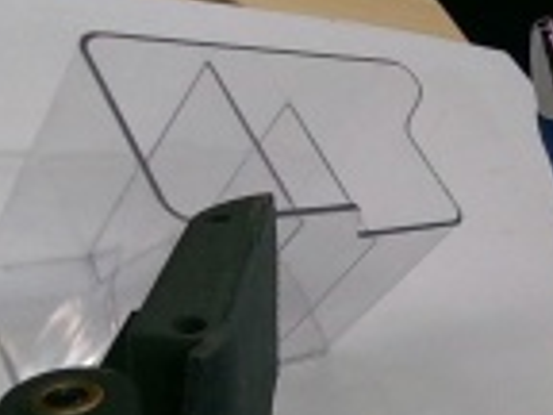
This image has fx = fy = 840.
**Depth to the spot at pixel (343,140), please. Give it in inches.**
12.1 inches

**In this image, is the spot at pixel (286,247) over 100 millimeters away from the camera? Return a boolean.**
true

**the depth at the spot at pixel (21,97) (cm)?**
34.3 centimeters

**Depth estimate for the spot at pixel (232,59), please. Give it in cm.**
25.4 centimeters

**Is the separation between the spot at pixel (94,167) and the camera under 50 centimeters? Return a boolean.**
true

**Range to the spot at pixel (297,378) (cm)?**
31.7 centimeters

